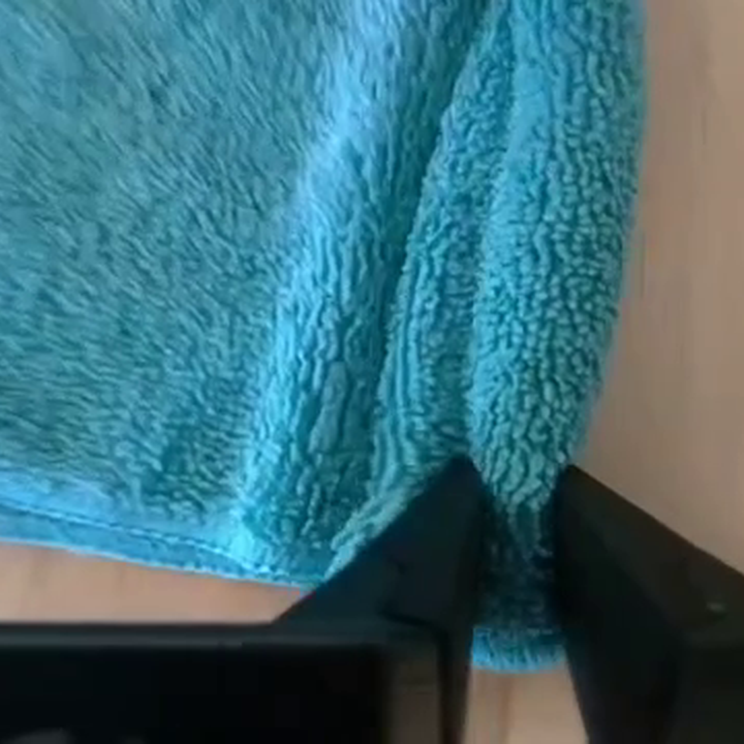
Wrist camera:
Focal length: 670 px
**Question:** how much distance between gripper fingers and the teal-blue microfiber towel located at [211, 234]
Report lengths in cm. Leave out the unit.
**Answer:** 6.7

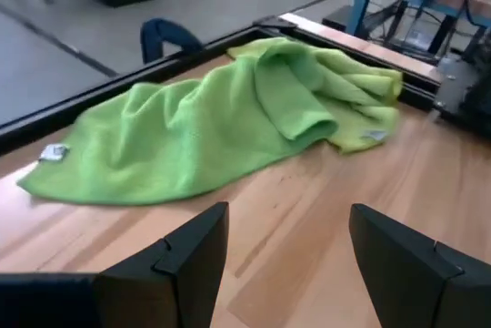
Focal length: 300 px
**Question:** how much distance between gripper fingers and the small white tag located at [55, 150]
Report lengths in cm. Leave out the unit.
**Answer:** 22.6

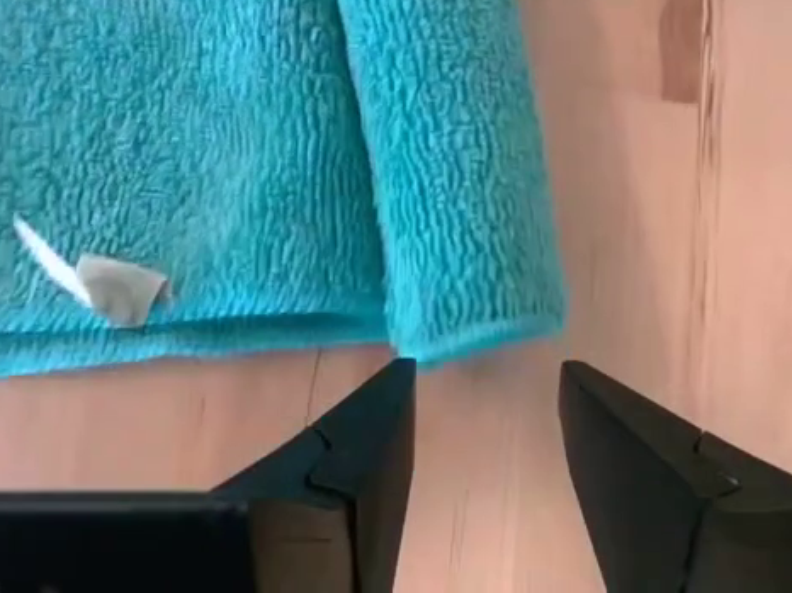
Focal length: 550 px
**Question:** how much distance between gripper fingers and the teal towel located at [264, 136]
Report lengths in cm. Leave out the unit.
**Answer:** 7.9

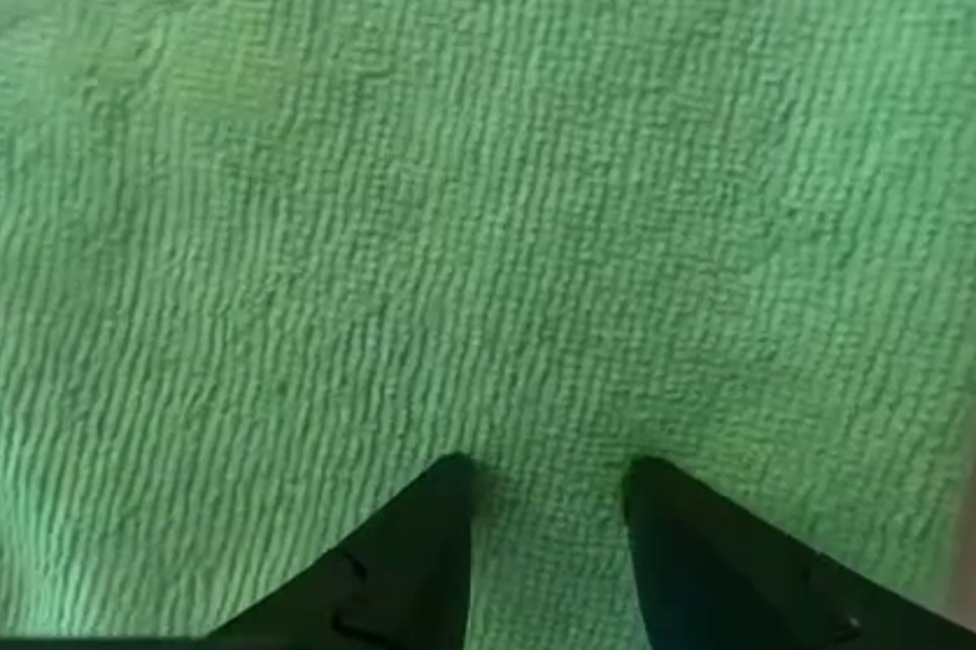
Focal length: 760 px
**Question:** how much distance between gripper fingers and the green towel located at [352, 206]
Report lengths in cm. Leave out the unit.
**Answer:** 5.0

